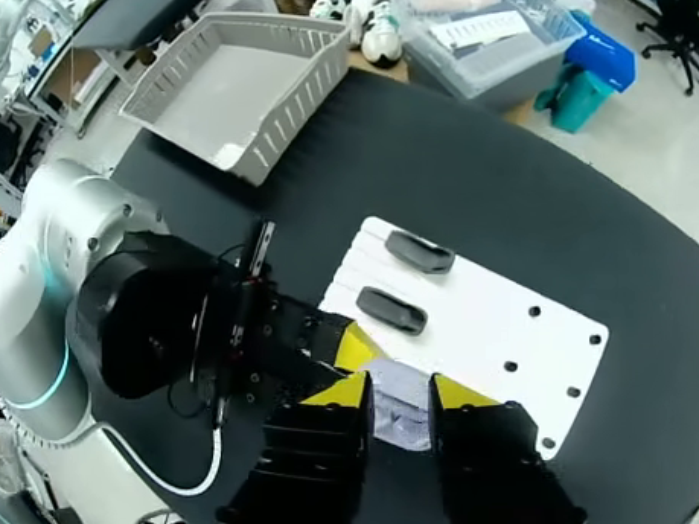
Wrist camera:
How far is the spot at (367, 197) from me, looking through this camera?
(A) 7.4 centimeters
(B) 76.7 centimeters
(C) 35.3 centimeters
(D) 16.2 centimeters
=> C
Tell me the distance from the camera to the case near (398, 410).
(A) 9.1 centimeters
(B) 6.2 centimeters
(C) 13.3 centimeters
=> C
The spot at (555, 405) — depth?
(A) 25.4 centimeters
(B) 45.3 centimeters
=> A
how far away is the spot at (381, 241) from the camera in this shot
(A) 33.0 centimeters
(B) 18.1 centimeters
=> A
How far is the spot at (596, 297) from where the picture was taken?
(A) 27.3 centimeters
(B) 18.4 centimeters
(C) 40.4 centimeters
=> A
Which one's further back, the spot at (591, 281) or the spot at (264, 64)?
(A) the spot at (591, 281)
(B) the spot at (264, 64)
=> B
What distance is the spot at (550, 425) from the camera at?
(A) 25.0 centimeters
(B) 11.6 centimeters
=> A
